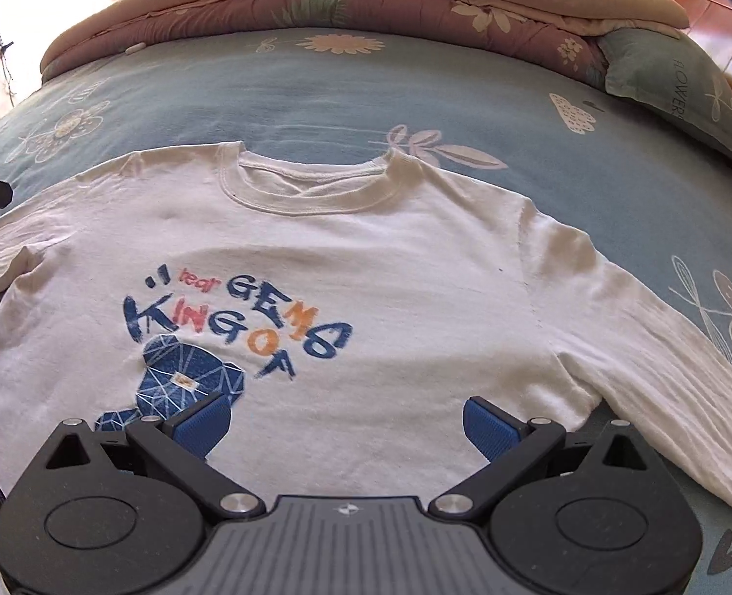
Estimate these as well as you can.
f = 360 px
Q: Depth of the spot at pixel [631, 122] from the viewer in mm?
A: 442 mm
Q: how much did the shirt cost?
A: can't tell from the photo
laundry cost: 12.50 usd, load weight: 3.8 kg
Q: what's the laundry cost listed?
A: 12.50 usd
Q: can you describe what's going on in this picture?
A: a white long-sleeved shirt with a colorful print is laid out on a blue-green floral bed cover, with pink bedding along the back and a pillow off to the right. two dark gripper fingers with blue pads reach in from the bottom of the frame.
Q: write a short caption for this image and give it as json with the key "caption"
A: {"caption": "a white long-sleeved shirt spread out on a floral bed cover in front of a robot gripper"}
